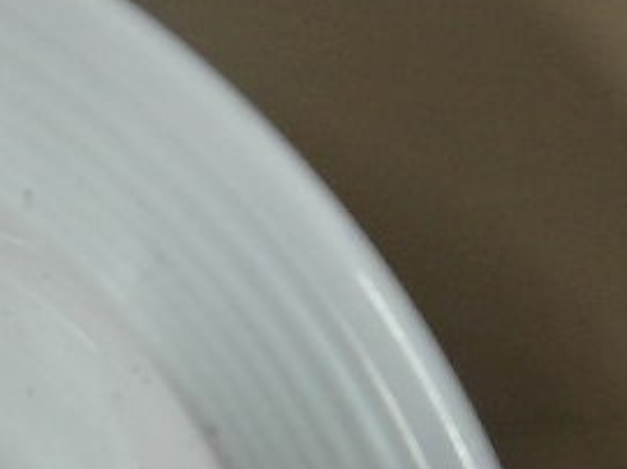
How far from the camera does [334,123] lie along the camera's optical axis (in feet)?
0.495

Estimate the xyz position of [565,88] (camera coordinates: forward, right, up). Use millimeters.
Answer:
(142, 32, 19)

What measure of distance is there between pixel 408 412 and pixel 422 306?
1.56 inches

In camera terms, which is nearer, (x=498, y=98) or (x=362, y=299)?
(x=362, y=299)

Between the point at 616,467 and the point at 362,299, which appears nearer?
the point at 362,299

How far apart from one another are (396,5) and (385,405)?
0.058 meters

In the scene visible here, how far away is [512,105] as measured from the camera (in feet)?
0.473

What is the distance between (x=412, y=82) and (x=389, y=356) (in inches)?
1.87

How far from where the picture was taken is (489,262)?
0.486ft

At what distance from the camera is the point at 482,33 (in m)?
0.144

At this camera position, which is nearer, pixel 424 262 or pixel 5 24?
pixel 5 24

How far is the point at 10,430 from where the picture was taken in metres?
0.157

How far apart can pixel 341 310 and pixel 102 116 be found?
3.5cm

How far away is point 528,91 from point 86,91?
58mm

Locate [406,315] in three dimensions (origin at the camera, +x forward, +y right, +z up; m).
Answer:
(0.113, 0.010, -0.009)

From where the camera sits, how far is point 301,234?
117 mm

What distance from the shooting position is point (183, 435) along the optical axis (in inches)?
5.54

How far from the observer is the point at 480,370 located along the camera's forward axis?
15.0 centimetres

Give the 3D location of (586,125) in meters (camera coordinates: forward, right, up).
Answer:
(0.142, 0.035, 0.014)

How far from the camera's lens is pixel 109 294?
128 millimetres
